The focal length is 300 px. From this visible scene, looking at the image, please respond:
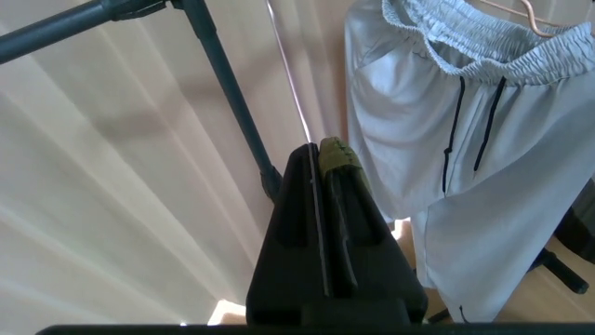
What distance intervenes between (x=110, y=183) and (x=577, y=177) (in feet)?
2.31

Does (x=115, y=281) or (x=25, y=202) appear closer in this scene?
(x=25, y=202)

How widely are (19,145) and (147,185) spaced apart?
0.679ft

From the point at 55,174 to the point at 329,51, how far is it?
0.54m

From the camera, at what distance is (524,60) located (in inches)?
11.30

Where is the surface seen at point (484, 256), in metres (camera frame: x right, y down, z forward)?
(0.315, 0.151, 0.492)

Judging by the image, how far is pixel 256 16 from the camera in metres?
0.49

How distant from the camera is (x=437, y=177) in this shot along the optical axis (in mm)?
500

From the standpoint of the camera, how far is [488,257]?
1.592ft

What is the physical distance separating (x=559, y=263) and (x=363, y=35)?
3.349ft

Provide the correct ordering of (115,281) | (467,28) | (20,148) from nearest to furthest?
(467,28) < (20,148) < (115,281)

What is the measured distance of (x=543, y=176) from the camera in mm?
343

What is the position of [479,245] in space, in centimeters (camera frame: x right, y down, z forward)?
(30.7, 13.2, 49.4)

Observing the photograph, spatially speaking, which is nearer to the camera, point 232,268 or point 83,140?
point 83,140

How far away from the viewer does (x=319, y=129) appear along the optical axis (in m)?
0.68

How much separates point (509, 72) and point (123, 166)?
608 millimetres

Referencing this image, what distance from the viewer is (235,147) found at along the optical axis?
2.080 feet

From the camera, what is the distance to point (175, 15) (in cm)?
45.3

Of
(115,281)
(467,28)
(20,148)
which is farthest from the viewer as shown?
(115,281)

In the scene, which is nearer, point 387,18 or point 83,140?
point 387,18

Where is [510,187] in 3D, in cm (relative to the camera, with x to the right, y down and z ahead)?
(28.7, 2.9, 39.5)

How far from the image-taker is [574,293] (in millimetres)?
923

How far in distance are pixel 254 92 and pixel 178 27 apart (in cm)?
16.7
